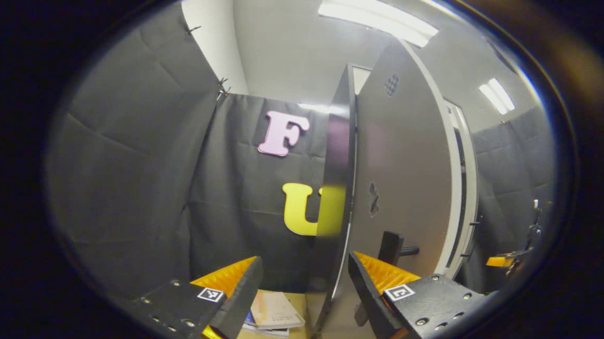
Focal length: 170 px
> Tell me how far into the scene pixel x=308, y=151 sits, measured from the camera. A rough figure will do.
I'd estimate 112cm.
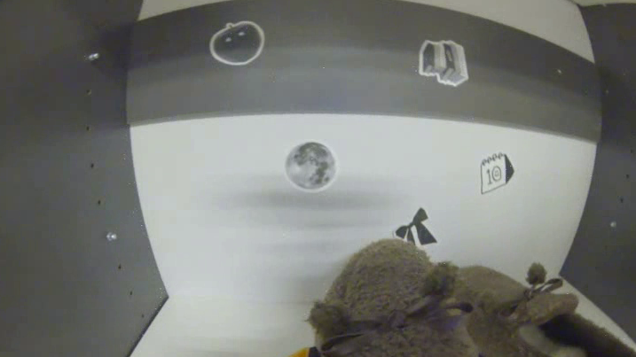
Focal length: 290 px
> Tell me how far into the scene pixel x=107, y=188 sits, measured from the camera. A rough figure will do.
I'd estimate 18cm.
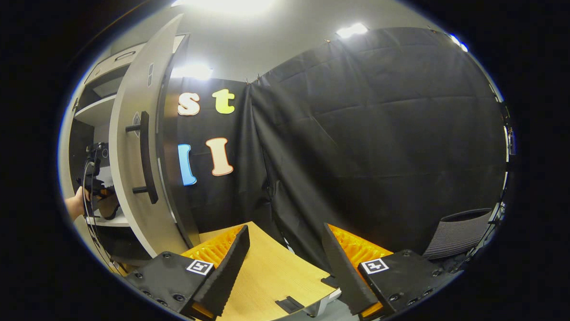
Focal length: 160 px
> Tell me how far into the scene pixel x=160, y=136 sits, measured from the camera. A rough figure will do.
I'd estimate 28cm.
